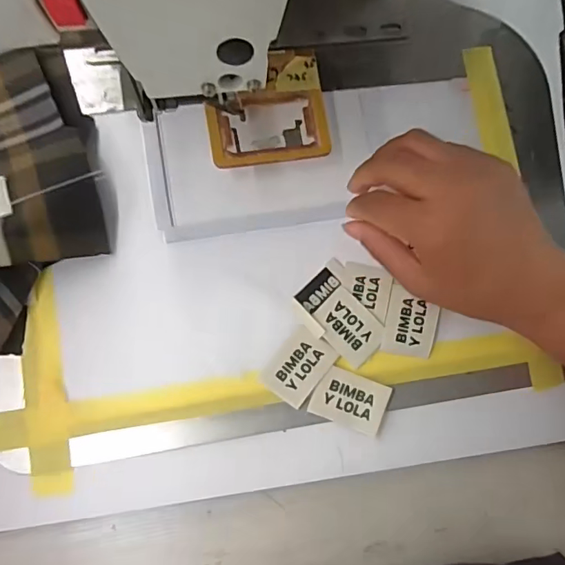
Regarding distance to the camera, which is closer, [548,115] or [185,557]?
[185,557]

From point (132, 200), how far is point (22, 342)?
11.8 cm

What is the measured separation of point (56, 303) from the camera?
0.328m

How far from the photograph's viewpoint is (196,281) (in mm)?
332

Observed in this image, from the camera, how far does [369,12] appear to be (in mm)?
372

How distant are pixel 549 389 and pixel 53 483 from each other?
33.5 centimetres

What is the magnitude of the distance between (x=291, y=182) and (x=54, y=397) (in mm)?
214

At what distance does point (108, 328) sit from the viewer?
32.2 centimetres

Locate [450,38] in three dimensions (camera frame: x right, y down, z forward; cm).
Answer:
(13.4, -18.5, 37.4)

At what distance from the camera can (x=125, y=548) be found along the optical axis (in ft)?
0.996

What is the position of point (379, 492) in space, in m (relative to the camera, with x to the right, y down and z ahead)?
(0.068, 0.144, 0.295)

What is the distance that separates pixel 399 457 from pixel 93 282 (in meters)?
0.238

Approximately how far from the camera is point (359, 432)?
295 millimetres

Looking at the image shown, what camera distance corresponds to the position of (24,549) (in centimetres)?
30.6

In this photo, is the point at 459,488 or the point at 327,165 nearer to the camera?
the point at 459,488

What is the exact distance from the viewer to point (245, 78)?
26.9cm

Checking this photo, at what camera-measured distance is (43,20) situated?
8.81 inches

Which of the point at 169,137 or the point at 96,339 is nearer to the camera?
the point at 96,339

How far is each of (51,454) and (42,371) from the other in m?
0.053

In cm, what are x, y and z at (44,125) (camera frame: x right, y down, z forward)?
(-15.6, -10.2, 35.4)

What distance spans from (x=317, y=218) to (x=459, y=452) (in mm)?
195
